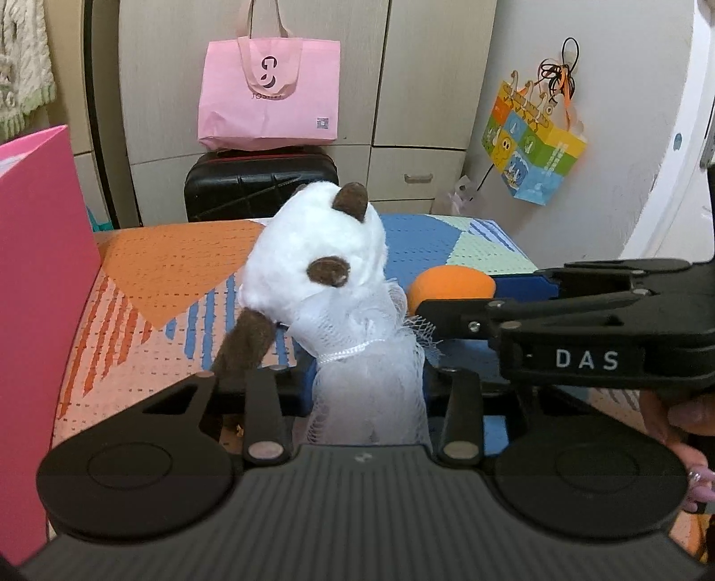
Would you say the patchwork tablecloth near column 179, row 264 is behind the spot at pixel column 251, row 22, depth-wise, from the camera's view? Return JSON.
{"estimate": false}

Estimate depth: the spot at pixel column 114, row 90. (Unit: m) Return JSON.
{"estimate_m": 0.642}

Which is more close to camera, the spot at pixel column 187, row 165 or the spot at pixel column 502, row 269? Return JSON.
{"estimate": "spot at pixel column 502, row 269"}

